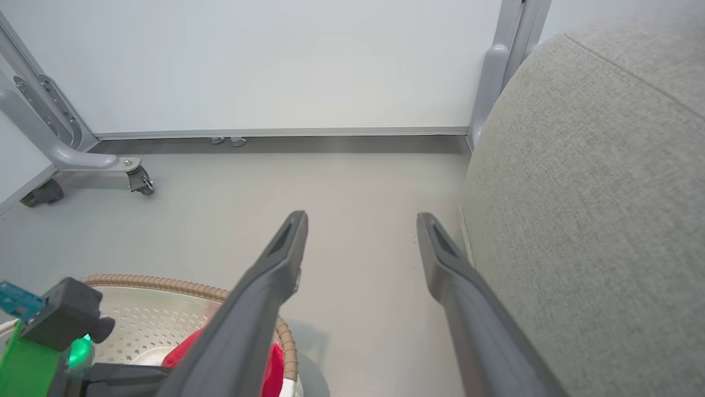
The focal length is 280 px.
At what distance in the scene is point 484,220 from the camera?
261mm

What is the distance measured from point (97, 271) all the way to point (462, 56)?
761 millimetres

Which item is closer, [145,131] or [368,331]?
[368,331]

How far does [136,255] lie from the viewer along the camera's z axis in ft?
1.621

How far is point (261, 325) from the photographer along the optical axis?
2.63 inches

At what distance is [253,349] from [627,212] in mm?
160

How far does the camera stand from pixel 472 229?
299 millimetres

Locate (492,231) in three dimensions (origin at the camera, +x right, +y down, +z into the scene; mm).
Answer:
(124, 29, 243)

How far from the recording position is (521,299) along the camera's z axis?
18.4 centimetres

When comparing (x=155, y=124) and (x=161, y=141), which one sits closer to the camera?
(x=155, y=124)

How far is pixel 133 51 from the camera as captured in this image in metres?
0.530

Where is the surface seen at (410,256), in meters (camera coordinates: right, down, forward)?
(0.094, 0.095, 0.445)

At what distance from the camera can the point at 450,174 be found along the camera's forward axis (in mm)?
579

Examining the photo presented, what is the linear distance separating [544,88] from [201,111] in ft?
2.121

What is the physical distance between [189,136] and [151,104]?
0.100m

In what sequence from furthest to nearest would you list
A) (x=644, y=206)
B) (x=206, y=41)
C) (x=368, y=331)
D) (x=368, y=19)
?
1. (x=206, y=41)
2. (x=368, y=19)
3. (x=368, y=331)
4. (x=644, y=206)

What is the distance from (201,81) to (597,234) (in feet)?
2.183

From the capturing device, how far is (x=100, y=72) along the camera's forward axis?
0.566m

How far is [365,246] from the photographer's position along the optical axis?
0.465 m

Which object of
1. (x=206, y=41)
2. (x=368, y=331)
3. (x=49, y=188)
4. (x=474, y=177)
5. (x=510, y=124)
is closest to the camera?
(x=510, y=124)

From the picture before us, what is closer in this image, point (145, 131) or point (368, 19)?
point (368, 19)

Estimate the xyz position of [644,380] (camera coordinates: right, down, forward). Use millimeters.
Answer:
(110, 68, 96)

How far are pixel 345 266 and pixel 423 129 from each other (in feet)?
1.111
